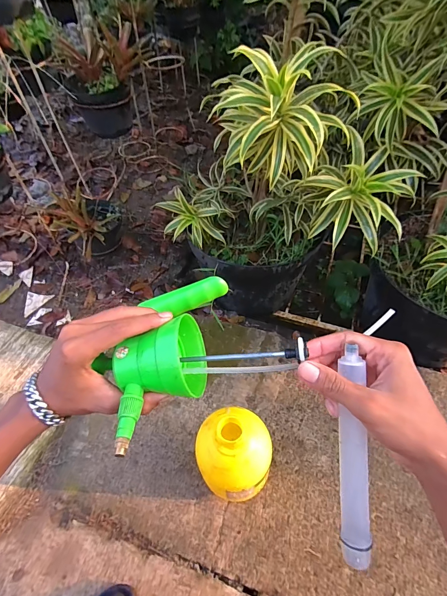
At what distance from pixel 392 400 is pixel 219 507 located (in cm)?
50.4

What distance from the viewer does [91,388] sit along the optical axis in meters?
0.282

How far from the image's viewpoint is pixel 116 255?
1054mm

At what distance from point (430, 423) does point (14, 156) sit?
5.544 ft

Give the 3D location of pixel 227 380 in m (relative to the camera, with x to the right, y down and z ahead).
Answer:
(0.010, 0.199, 0.764)

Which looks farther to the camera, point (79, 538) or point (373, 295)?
point (373, 295)

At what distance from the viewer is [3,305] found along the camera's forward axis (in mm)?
941

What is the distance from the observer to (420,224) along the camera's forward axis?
797 mm

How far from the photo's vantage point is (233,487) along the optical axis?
1.593ft

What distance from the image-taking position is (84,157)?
1376 millimetres

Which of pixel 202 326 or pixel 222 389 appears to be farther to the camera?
pixel 202 326

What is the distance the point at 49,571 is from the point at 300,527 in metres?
0.449

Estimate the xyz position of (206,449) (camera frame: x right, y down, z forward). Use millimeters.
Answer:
(-26, 237, 494)

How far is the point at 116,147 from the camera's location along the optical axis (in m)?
1.350

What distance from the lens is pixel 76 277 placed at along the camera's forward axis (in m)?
0.988

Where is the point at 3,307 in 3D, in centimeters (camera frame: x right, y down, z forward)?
(-65.2, 2.8, 93.6)

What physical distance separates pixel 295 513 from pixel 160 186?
1156 mm

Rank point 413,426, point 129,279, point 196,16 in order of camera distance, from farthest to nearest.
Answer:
1. point 196,16
2. point 129,279
3. point 413,426

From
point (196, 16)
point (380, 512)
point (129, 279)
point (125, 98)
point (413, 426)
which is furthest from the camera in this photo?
point (196, 16)

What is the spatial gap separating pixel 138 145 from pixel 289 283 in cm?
102.5

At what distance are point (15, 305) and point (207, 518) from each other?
2.564 feet

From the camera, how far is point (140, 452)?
672mm
